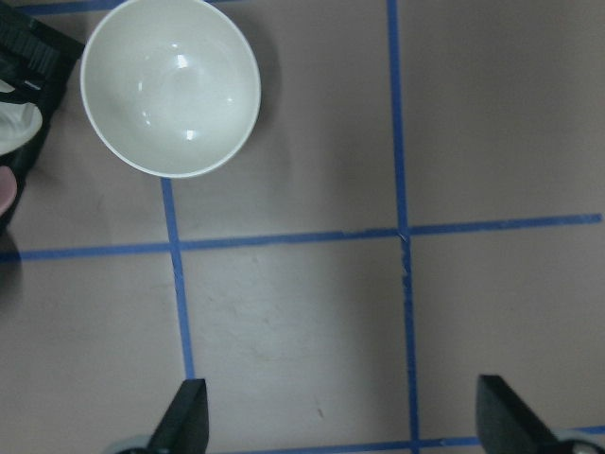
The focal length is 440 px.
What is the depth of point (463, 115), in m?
0.44
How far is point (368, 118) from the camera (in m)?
0.44
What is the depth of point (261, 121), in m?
0.44
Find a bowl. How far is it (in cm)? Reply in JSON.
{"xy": [171, 79], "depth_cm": 43.5}
